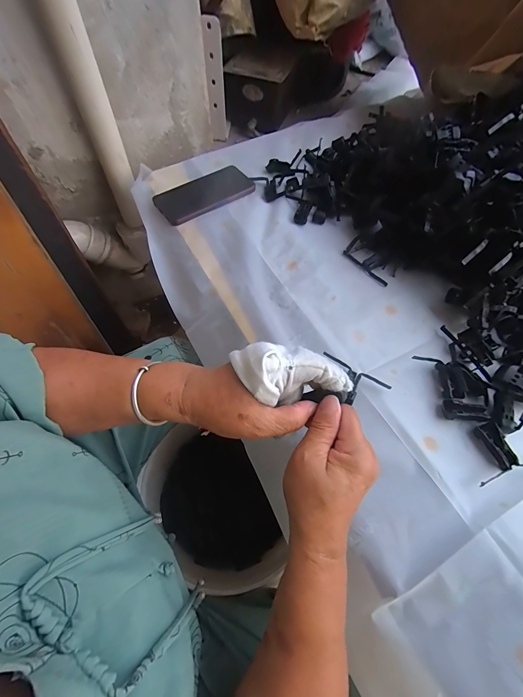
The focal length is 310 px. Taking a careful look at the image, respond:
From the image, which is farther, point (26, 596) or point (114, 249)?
point (114, 249)

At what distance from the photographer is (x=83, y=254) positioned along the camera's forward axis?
661 mm

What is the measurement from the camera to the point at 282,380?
0.765 ft

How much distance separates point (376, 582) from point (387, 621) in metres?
0.028

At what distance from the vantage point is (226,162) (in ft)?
1.843

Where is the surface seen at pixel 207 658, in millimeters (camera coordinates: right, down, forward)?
(-54, 312, 307)

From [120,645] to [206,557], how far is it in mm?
381

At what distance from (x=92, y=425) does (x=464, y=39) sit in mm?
896

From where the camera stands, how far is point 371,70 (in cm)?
86.3

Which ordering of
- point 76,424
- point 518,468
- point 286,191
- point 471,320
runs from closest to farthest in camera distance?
1. point 76,424
2. point 518,468
3. point 471,320
4. point 286,191

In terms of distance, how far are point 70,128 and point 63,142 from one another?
1.15 inches

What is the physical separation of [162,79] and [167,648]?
0.732 m

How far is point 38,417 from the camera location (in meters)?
0.250

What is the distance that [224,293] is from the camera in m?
0.418

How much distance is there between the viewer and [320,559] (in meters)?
0.219

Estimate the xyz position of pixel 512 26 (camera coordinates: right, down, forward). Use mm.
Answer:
(382, -489, 465)

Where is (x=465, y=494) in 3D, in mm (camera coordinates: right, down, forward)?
(201, 144, 302)

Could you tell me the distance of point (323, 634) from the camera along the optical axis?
0.213 m

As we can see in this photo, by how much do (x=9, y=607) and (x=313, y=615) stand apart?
0.183 metres

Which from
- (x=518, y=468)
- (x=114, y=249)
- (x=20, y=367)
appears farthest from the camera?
(x=114, y=249)

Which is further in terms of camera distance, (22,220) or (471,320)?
(22,220)

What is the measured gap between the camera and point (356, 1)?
0.564 metres
